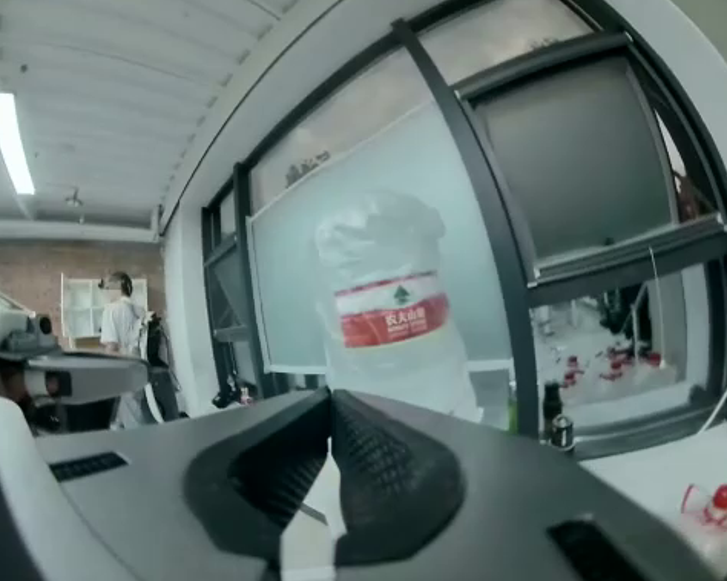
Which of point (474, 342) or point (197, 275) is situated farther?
point (197, 275)

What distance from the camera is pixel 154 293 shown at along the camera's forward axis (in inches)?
92.73

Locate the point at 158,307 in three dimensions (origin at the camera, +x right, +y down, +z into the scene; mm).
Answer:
(-2692, 269, 2383)

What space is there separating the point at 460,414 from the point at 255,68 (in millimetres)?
1970

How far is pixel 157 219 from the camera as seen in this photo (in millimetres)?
2251

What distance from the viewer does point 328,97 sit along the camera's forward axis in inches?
47.76

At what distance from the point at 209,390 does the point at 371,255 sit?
2515 mm

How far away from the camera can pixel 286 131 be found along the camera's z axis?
1.442 metres

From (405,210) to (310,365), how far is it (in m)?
1.288

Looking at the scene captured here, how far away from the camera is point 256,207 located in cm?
170.1

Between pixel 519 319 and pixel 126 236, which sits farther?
pixel 126 236

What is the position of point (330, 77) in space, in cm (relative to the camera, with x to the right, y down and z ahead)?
(-18.0, -137.8, 113.9)

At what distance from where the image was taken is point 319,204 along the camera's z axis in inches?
51.04

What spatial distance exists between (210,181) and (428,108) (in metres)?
2.096

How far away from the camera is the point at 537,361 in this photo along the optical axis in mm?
754

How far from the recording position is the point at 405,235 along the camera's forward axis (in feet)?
1.201

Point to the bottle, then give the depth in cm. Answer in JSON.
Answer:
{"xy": [391, 311], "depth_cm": 35.9}

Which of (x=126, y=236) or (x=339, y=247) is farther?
(x=126, y=236)
